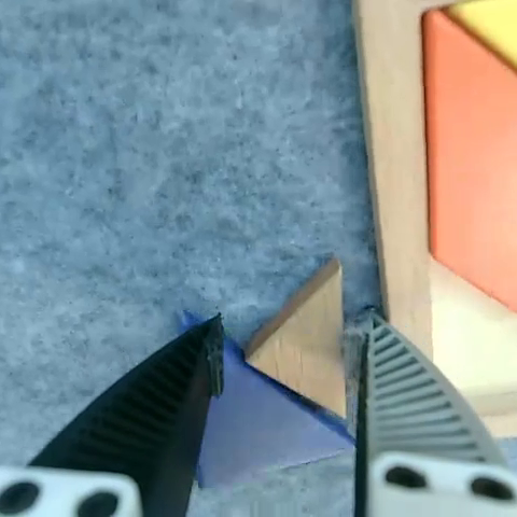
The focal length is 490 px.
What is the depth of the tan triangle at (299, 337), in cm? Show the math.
Physical size ≈ 2.2 cm
Endpoints: (249, 339), (341, 337)
Apparent size = √((341 − 249)² + (339 − 337)²) = 92 px
Distance from the camera = focal length × physical size / apparent size = 490 × 2.2 / 92 = 11.7 cm
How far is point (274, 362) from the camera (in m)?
0.113
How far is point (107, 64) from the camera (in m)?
0.086
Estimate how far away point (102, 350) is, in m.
0.122
